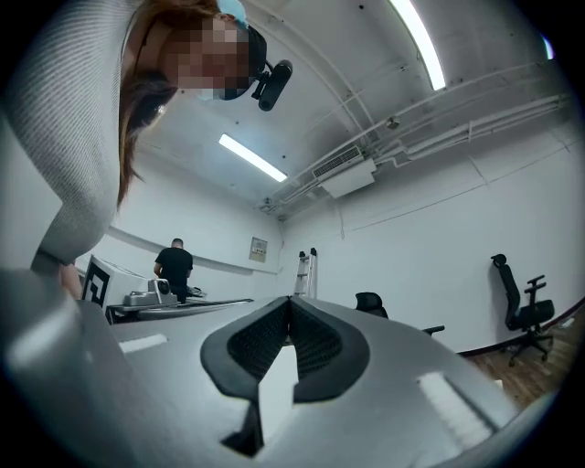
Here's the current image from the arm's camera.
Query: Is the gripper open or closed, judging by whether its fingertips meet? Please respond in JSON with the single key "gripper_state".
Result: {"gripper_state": "closed"}
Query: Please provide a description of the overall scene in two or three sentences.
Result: The wide-angle photo shows a room with pale walls, ceiling lights and exposed pipes, with a pair of black gripper fingers in the foreground. A person with long hair, a head-mounted device and a blurred face leans in at the upper left, while another person in a black top stands farther back. A ladder and black office chairs are also visible.
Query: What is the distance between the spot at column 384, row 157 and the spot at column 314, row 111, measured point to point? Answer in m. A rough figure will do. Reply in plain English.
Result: 1.3 m
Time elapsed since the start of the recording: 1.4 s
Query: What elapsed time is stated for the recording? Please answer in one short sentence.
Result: The stated elapsed time is 1.4 s.
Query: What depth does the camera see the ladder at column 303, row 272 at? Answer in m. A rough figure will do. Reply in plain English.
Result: About 2.8 m from the camera.
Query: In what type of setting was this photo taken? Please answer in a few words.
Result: An indoor office or workroom.
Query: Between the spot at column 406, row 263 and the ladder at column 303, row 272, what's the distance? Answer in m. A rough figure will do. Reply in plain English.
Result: Close to 1.8 m.
